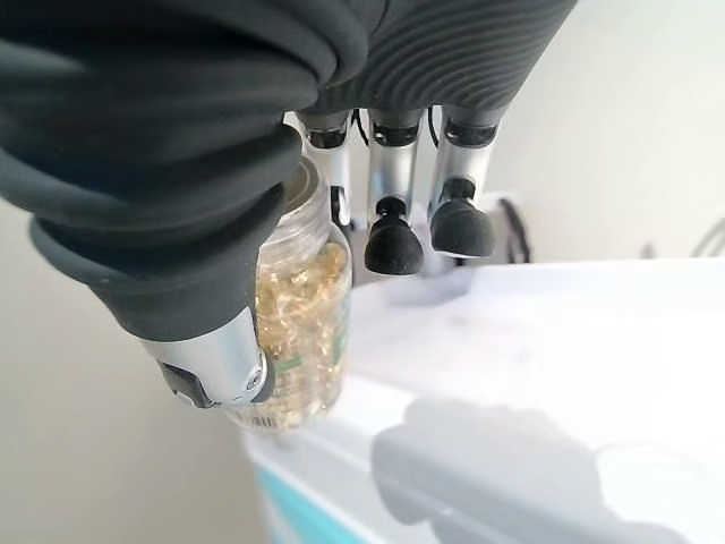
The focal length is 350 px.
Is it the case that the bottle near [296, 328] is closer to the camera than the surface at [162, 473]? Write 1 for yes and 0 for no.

1

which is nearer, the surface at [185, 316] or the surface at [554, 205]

The surface at [185, 316], by the look of it.

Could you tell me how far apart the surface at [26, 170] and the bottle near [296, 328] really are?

My estimate is 3.7in.

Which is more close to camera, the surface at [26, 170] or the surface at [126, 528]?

Should be the surface at [26, 170].

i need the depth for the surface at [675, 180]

Around 23.6in.

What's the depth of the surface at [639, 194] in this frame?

Roughly 25.1in.

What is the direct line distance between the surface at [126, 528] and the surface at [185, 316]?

~28.5in

